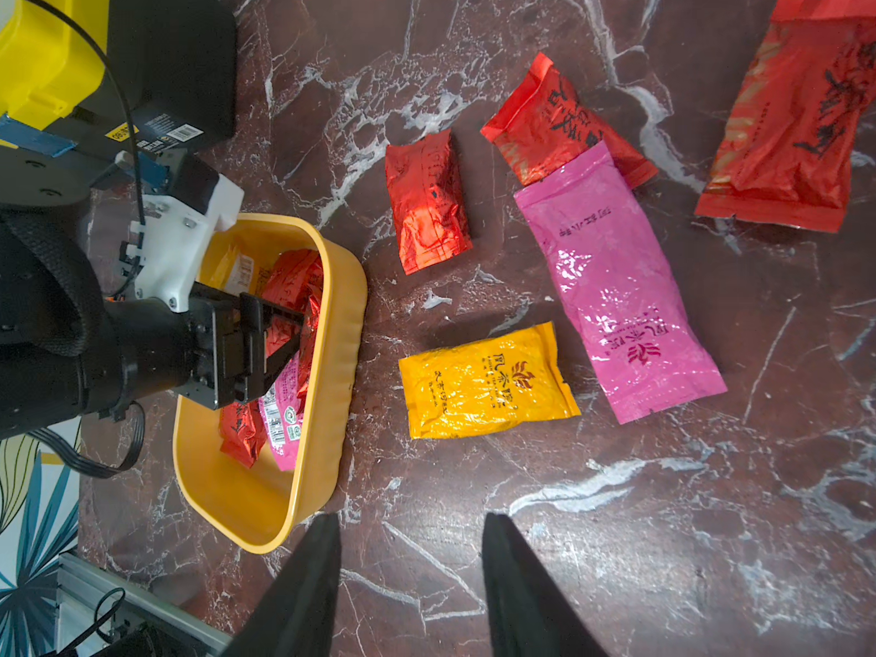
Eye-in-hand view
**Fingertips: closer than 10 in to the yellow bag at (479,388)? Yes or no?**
yes

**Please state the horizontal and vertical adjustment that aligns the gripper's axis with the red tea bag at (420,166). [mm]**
right 6 mm, then up 59 mm

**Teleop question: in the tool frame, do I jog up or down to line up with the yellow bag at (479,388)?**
down

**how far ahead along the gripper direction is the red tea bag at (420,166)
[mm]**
230 mm

